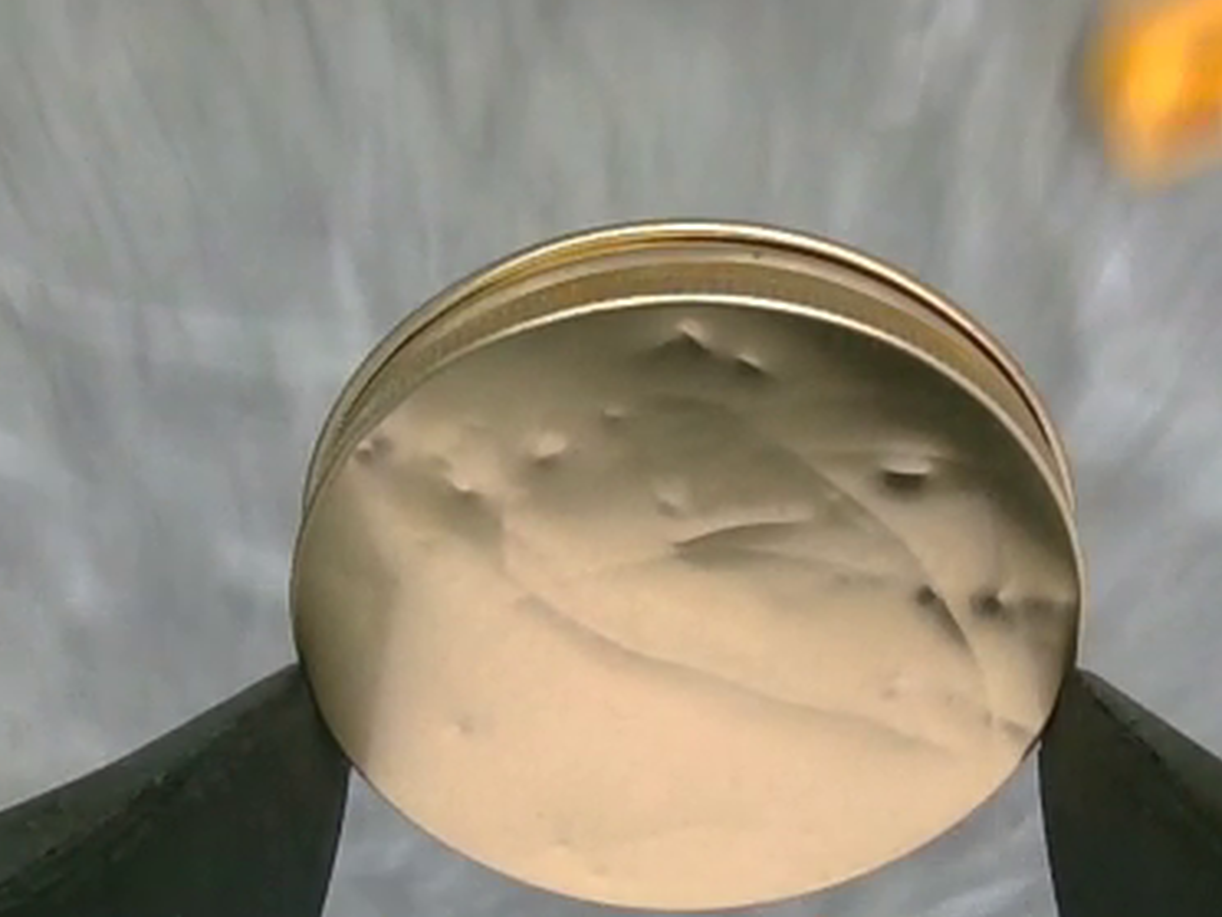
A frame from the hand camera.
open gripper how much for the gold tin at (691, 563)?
0.08 metres
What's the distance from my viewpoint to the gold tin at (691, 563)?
The camera is 0.13 metres from the gold tin at (691, 563).
